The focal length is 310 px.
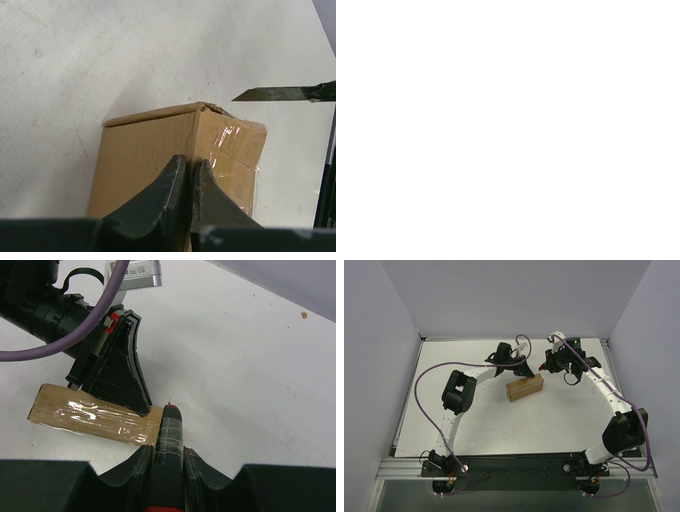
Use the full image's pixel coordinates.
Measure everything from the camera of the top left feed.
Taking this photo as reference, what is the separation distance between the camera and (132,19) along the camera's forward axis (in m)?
0.24

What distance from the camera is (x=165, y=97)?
256 millimetres

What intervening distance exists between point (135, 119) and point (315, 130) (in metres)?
0.39

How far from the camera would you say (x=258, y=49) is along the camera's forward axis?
1.211 ft

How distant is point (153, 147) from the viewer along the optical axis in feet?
0.55

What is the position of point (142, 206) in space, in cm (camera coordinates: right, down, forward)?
(-0.7, 2.2, 8.8)

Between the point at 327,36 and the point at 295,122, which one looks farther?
the point at 327,36

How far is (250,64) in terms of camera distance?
35.3 cm

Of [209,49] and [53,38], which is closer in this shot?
[53,38]

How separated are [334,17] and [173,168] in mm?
594

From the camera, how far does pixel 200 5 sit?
297 mm

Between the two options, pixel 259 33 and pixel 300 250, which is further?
pixel 259 33

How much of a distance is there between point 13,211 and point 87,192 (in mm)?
44

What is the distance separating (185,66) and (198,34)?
0.126ft

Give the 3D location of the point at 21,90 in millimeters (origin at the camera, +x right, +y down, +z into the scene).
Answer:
(-81, -20, 182)

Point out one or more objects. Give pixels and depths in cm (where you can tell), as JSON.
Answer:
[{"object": "blade", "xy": [273, 94]}, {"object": "box", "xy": [147, 150], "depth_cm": 17.1}]

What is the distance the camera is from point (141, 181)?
0.17m

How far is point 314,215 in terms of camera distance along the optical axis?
45.4 centimetres
